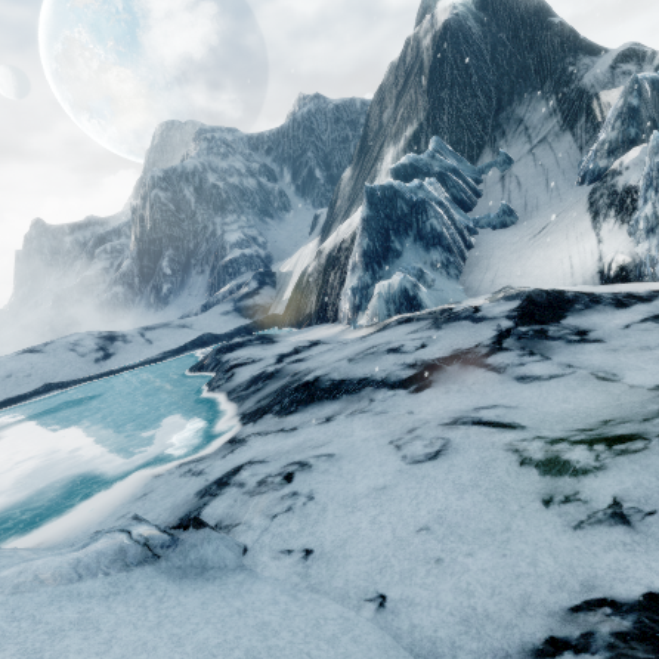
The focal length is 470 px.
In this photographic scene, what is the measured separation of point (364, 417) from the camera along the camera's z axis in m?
9.43

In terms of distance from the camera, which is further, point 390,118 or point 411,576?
point 390,118

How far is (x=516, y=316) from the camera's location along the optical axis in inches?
495

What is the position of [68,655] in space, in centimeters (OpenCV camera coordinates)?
(-192, 241, 358)

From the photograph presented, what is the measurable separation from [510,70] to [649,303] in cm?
3615

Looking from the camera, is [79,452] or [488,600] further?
[79,452]

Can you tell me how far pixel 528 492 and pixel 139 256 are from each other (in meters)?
69.6

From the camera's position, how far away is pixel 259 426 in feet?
37.8

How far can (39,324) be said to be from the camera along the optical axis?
67.8 meters

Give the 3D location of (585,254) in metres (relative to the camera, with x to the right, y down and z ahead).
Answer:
(11.70, -3.40, 20.93)

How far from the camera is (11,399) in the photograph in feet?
90.1

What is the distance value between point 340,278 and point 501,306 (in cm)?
1527

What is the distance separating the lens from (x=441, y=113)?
131 ft

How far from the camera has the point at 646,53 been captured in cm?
3335

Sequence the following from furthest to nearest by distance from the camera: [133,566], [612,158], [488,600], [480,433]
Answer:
[612,158], [480,433], [133,566], [488,600]

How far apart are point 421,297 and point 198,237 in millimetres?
49426

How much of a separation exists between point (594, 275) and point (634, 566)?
1854cm

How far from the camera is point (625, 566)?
3.64 m

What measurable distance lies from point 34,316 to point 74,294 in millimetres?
9629

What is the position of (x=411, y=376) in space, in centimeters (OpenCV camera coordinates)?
(192, 108, 1085)

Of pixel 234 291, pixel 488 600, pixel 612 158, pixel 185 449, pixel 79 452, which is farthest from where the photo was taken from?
pixel 234 291

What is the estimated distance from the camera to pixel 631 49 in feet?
112

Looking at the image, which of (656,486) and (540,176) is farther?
(540,176)
